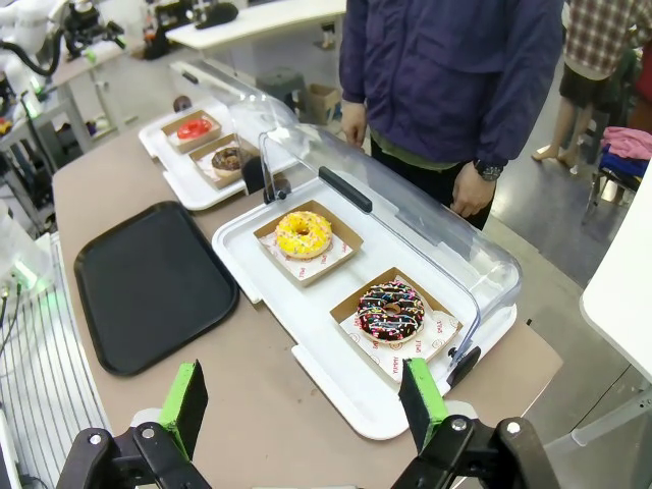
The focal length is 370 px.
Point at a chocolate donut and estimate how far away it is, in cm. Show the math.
Location: (390, 310)
Endpoints: (358, 311), (424, 311)
Apparent size = 424 - 358 = 66 px
Real size ~ 9.1 cm
Distance from the camera = focal length * real size / apparent size = 370 * 9.1 / 66 = 51.0 cm
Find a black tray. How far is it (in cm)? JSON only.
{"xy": [155, 284], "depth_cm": 59.7}
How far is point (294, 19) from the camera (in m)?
1.631
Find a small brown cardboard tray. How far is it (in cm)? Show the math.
Location: (347, 243)
Endpoints: (276, 262), (340, 220)
Apparent size = sqrt((340 - 276)**2 + (262 - 220)**2) = 77 px
Real size ~ 13.1 cm
Distance from the camera = focal length * real size / apparent size = 370 * 13.1 / 77 = 62.9 cm
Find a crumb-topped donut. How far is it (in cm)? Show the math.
Location: (304, 233)
Endpoints: (276, 235), (331, 235)
Apparent size = 331 - 276 = 55 px
Real size ~ 9.0 cm
Distance from the camera = focal length * real size / apparent size = 370 * 9.0 / 55 = 60.5 cm
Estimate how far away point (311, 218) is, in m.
0.622
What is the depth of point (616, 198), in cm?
182.5
